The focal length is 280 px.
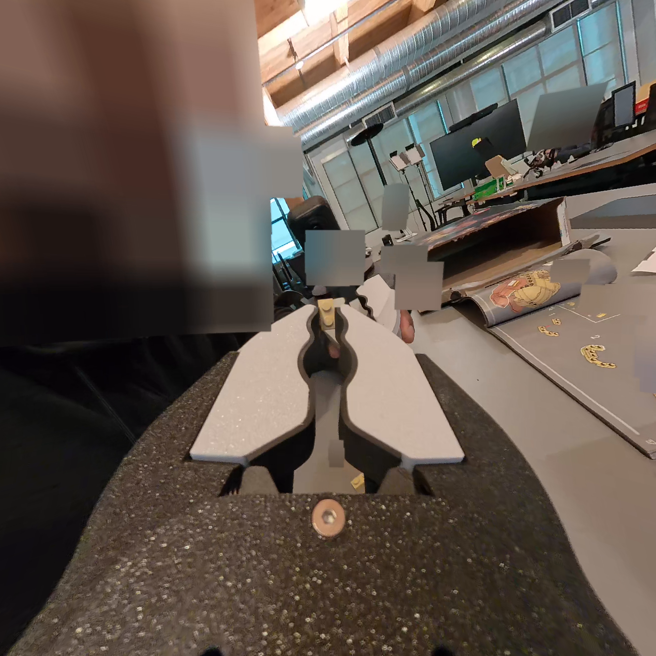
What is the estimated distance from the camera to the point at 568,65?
4.960 m

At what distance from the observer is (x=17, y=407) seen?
17.9cm

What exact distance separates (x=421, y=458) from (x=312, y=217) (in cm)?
24.7

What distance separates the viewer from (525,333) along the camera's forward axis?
0.899 feet

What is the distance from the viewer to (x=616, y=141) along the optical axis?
245.3 centimetres

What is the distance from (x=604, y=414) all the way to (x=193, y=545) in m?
0.229

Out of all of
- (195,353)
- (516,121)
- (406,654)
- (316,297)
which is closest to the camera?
(406,654)

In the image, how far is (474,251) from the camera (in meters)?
0.647

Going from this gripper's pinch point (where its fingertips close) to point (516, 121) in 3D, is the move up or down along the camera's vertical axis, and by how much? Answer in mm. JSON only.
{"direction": "up", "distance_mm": 3324}

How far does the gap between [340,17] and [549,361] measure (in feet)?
14.978

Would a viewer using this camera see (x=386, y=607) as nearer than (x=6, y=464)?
Yes

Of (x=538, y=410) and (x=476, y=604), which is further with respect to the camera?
(x=538, y=410)

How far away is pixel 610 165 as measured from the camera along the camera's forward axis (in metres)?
1.730

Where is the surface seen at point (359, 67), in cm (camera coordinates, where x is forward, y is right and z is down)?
(388.7, 45.1, -367.9)

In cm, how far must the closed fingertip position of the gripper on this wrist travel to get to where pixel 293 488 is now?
17.2

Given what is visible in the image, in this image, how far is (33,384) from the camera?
0.192 m

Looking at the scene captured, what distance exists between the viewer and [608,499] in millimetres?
135

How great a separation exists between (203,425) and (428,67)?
6101mm

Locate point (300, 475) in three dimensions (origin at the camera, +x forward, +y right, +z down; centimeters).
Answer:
(24.2, -2.4, 13.0)

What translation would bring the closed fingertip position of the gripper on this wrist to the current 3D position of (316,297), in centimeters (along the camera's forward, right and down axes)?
(14.5, -1.1, -2.3)

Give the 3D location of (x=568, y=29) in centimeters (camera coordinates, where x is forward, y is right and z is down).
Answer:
(478.1, 418.2, -518.5)

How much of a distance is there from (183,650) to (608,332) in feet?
1.052

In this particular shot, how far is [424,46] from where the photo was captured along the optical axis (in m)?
3.887

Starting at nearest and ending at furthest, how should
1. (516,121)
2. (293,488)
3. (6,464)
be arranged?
1. (6,464)
2. (293,488)
3. (516,121)

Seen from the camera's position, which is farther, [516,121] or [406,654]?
[516,121]

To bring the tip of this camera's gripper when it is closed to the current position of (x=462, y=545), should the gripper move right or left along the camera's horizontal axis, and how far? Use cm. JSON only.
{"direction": "right", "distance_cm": 2.3}

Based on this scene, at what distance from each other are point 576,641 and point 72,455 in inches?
10.44
